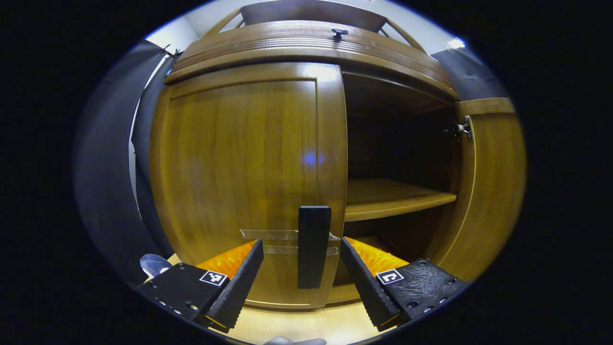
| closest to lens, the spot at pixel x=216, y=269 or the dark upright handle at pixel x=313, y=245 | spot at pixel x=216, y=269 |
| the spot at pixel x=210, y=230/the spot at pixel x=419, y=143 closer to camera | spot at pixel x=210, y=230 |
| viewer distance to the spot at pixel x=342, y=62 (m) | 0.133 |
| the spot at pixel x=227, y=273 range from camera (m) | 0.075 |
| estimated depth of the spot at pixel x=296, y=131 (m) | 0.147 |
